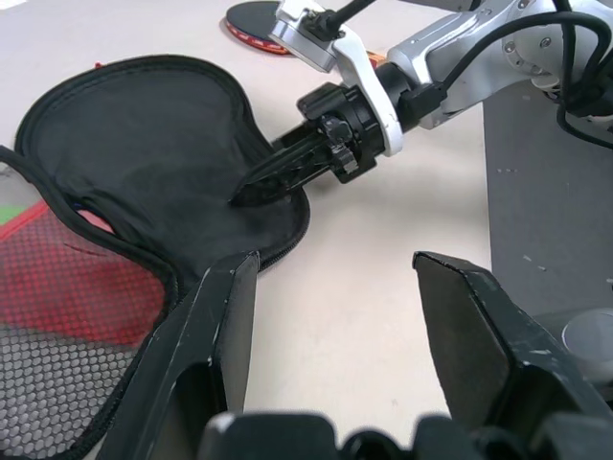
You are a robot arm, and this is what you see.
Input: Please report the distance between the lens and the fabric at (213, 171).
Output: 29.2 cm
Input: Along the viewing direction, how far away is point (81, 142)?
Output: 29.6 cm
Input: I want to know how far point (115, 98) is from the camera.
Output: 33.5 cm
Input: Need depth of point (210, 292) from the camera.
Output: 7.2 cm
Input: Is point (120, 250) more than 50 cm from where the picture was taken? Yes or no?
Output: no
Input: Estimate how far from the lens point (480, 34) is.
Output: 23.1 cm
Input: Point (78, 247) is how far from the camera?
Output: 23.0 cm
